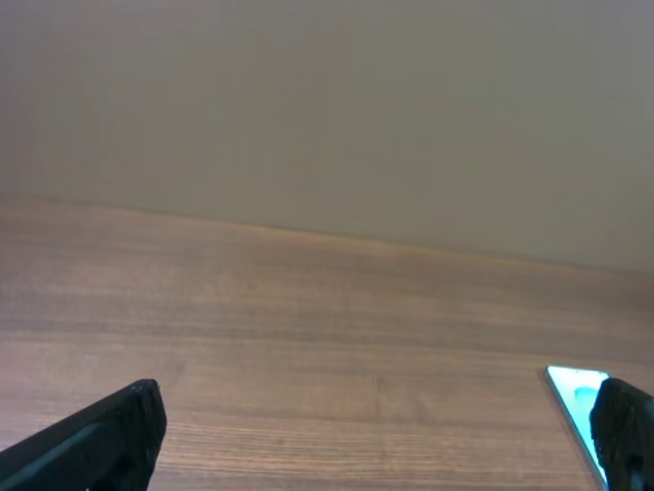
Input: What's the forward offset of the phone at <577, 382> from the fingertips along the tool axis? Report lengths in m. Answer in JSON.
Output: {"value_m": 0.258}
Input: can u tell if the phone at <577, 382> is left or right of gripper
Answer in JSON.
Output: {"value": "right"}
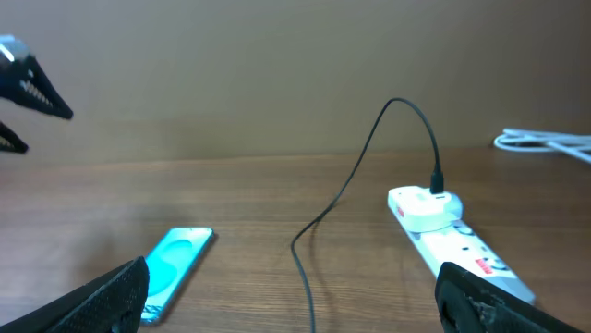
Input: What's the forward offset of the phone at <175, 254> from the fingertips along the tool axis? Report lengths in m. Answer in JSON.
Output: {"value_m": 0.223}
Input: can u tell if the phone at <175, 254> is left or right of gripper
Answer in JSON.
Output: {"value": "left"}
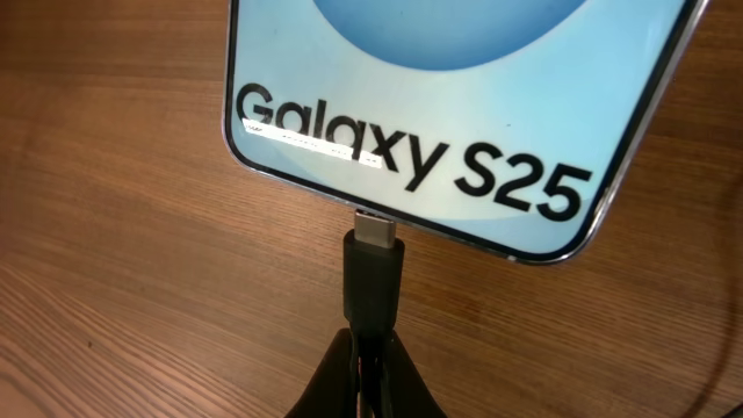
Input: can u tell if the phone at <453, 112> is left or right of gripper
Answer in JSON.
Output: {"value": "right"}
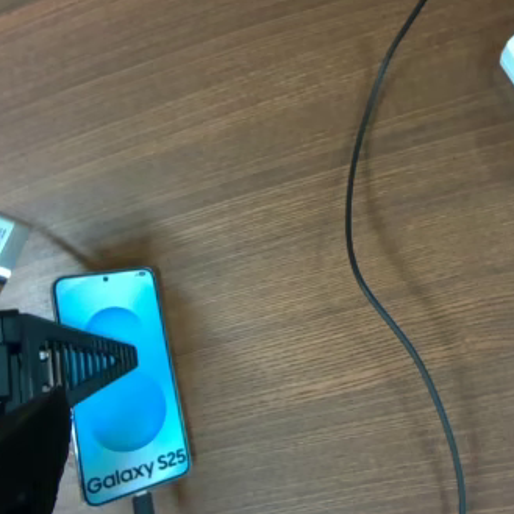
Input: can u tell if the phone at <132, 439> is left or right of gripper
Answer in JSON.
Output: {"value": "left"}
